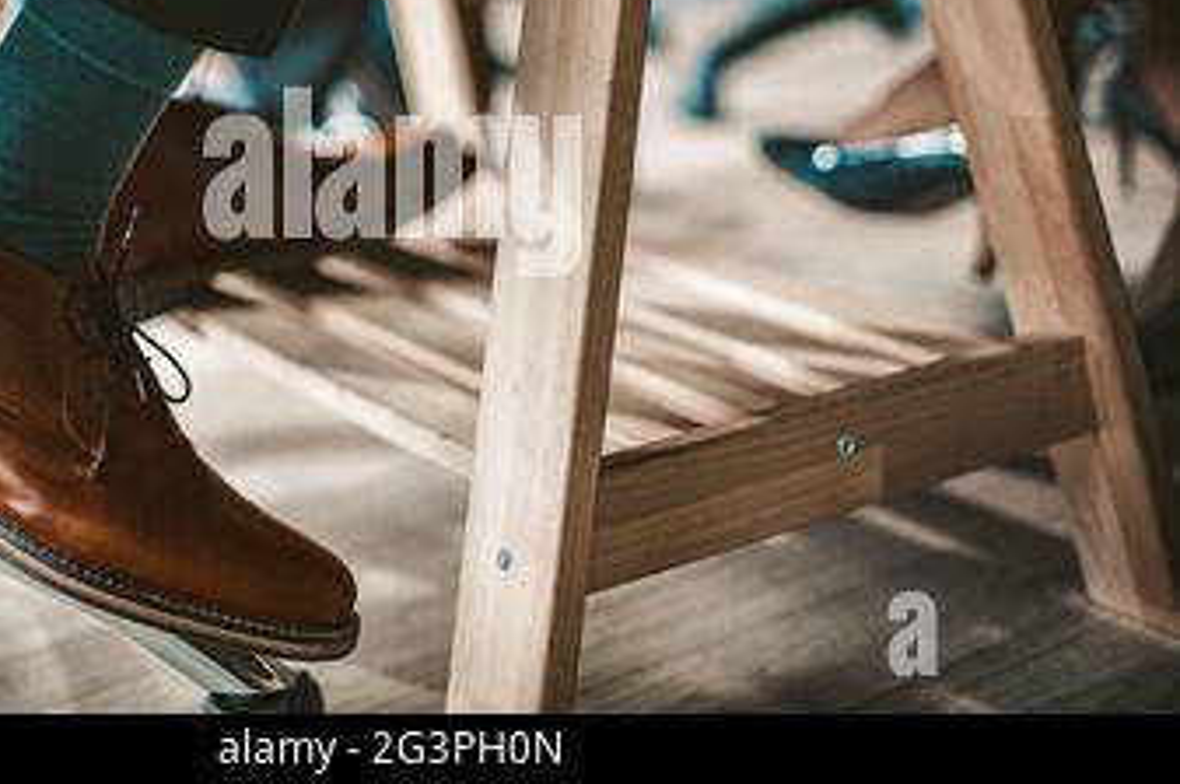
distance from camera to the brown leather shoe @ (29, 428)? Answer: 118.4 cm
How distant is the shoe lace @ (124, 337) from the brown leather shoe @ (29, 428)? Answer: 5.9 cm
